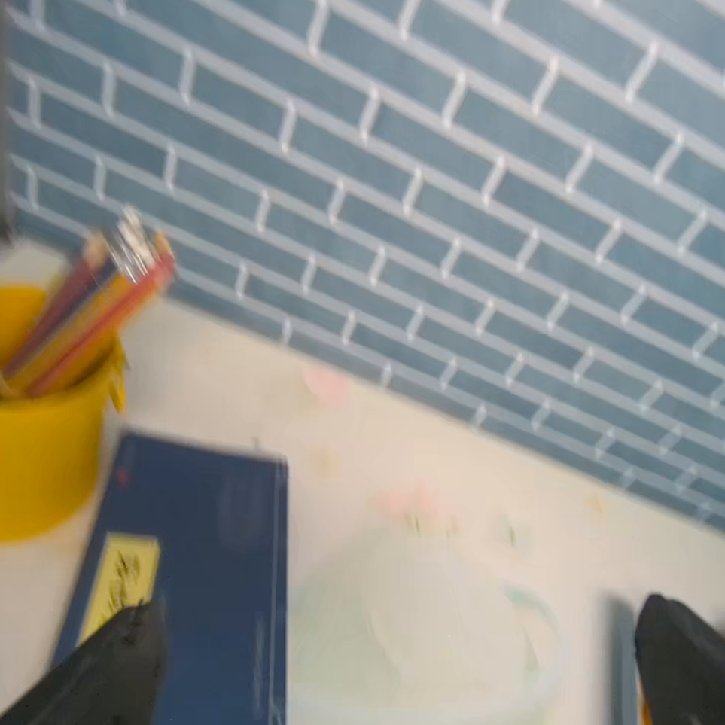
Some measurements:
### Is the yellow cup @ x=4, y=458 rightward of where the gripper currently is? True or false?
False

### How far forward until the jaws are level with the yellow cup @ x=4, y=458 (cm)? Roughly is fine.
It's 14 centimetres.

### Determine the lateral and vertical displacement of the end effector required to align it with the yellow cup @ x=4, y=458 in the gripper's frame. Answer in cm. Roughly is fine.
Move 21 centimetres to the left and 9 centimetres down.

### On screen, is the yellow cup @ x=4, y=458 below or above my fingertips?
In the picture, the yellow cup @ x=4, y=458 is above the fingertips.

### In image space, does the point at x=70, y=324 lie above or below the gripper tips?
In the image, the point at x=70, y=324 is above the gripper tips.

